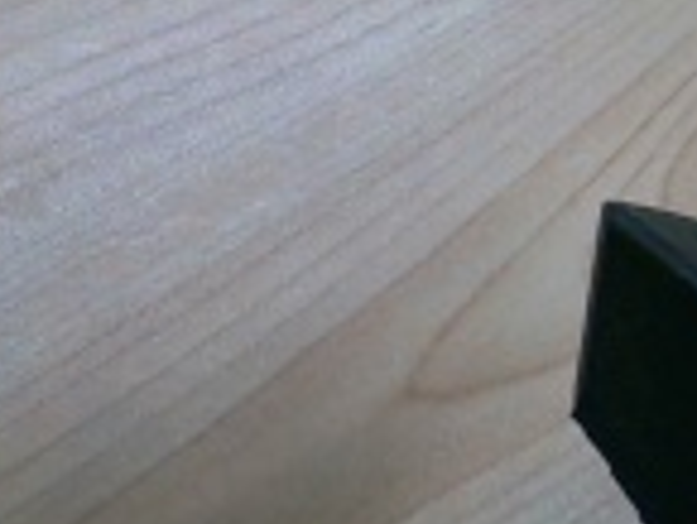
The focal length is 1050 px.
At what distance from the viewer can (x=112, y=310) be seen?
0.425ft

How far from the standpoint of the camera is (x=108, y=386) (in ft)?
0.414

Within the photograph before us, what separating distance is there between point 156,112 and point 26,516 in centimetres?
5.6

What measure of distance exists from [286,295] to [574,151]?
0.048m

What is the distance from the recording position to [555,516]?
135 mm

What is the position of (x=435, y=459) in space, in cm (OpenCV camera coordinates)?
(1.0, 2.4, 13.4)

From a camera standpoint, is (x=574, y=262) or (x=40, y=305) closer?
(x=40, y=305)

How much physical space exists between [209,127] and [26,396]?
44 mm

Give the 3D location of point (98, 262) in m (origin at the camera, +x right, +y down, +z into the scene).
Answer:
(-0.032, 0.000, 0.131)

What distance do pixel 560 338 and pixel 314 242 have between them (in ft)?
0.113

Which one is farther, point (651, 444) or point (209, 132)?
point (209, 132)

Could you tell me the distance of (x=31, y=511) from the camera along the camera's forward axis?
0.119m

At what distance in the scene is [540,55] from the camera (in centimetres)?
16.0

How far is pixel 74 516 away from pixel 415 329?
0.050 m

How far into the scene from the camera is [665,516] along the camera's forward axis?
0.096 metres

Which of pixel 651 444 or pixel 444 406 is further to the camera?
pixel 444 406

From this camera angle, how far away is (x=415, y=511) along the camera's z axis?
13.1cm

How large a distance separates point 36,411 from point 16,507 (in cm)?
1.2

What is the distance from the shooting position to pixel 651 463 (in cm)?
9.7

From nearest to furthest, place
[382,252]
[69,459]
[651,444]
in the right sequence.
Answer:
1. [651,444]
2. [69,459]
3. [382,252]

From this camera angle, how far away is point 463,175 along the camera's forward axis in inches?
5.87

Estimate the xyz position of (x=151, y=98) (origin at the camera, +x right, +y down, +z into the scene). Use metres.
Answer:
(-0.027, -0.023, 0.141)

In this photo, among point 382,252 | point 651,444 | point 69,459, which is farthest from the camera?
point 382,252
